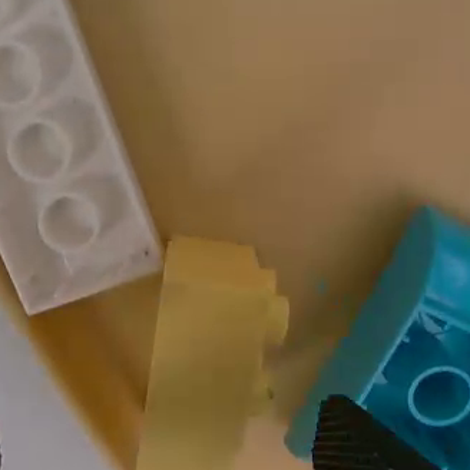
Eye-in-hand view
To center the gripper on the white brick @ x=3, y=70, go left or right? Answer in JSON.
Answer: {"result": "left"}
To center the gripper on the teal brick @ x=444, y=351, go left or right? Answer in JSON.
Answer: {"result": "right"}
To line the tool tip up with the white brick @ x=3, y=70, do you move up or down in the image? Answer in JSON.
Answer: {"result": "up"}
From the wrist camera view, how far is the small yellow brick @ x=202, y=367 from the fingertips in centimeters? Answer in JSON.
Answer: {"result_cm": 1.7}
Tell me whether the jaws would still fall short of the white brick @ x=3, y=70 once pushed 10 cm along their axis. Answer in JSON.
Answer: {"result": false}
